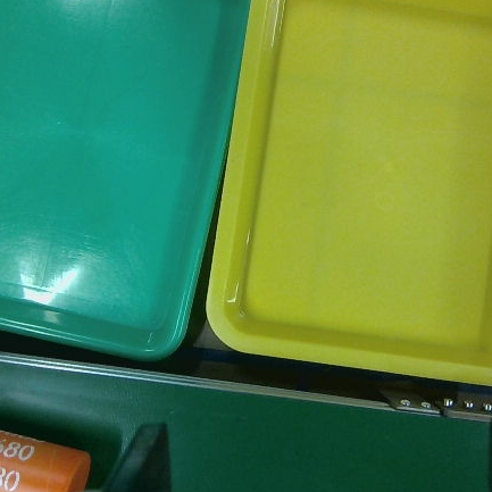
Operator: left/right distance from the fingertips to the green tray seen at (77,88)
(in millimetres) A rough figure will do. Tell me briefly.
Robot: Close to 188 mm left.
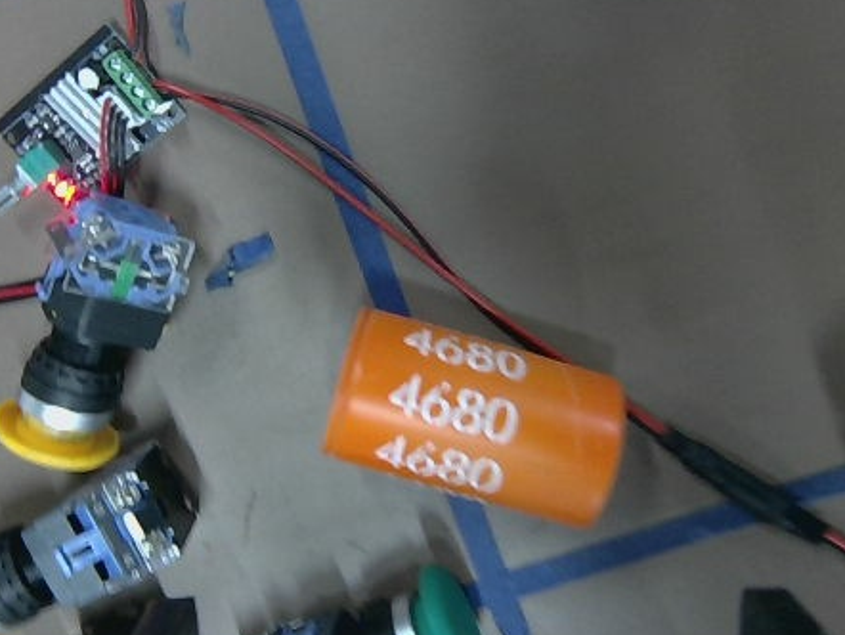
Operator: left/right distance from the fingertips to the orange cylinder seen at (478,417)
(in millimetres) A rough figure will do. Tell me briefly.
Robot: Close to 10 mm right.
